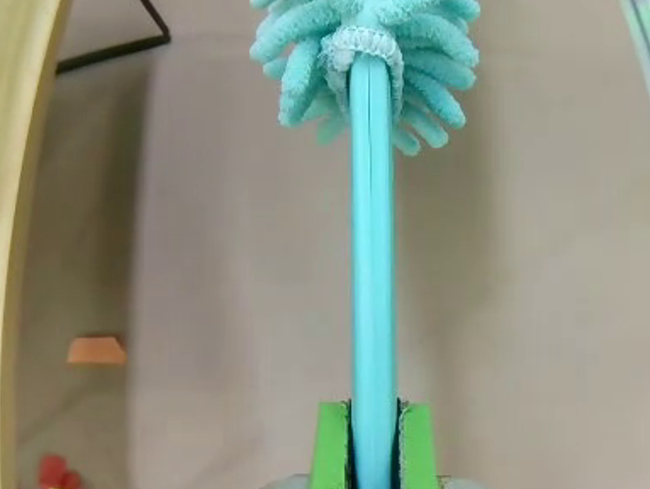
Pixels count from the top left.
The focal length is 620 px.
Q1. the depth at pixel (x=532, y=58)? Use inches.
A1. 17.8 in

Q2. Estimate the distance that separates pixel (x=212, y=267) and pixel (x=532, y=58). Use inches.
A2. 11.6 in

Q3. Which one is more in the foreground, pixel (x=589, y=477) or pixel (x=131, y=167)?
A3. Pixel (x=589, y=477)

